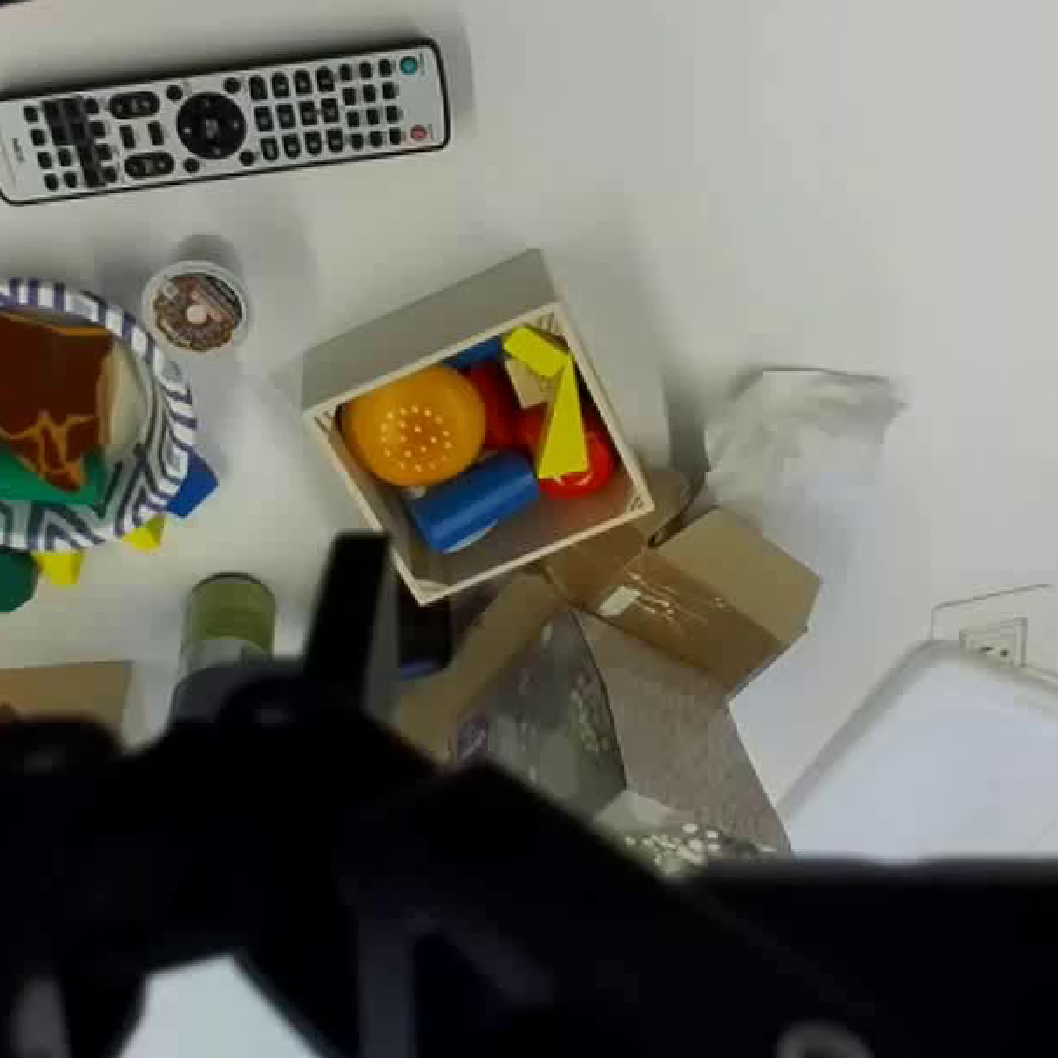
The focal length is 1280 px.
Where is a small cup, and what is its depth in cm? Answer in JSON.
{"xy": [196, 307], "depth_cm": 58.4}
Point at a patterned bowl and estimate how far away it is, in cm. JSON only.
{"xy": [162, 379], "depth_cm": 60.1}
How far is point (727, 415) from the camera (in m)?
0.688
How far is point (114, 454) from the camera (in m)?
0.642
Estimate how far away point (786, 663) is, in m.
0.796
